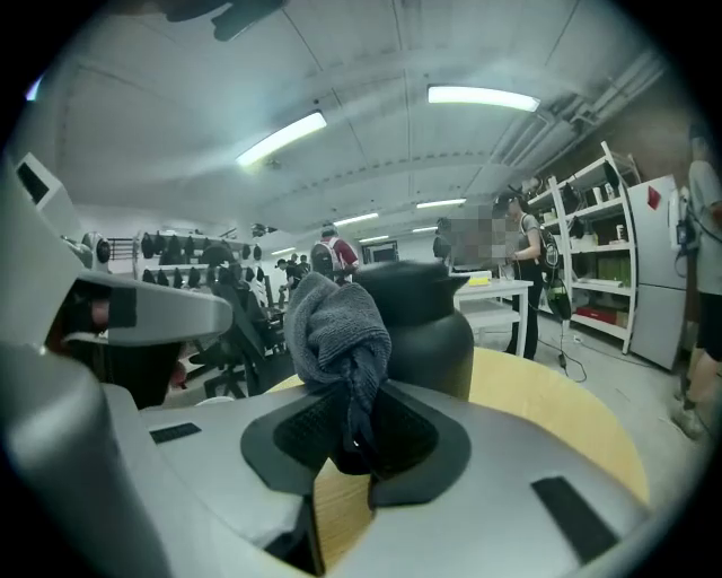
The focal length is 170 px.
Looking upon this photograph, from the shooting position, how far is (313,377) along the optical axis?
0.326 ft

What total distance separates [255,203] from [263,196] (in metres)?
0.349

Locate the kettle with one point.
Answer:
(429, 329)

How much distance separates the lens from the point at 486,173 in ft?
9.059

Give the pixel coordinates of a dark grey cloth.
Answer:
[335, 321]

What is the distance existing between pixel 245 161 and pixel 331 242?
4.889 ft

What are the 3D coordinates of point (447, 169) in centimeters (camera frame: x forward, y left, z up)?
(278.6, -173.3, 250.3)

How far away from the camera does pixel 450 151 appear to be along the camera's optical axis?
224.4cm

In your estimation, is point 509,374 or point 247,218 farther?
point 247,218

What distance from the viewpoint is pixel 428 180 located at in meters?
3.212

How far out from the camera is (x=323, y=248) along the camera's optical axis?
5.793 feet

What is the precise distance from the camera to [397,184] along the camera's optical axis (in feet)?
11.071

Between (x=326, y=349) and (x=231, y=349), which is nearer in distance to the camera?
(x=326, y=349)

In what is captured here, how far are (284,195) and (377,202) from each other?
2.353 m

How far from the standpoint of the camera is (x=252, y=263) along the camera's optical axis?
108.64 inches

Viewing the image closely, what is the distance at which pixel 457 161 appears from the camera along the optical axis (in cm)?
233.0

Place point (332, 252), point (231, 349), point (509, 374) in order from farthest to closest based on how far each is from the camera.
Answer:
point (332, 252) → point (231, 349) → point (509, 374)

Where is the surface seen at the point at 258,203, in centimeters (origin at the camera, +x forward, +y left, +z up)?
(321.2, 227.8, 200.8)

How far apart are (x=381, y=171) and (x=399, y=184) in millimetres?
881
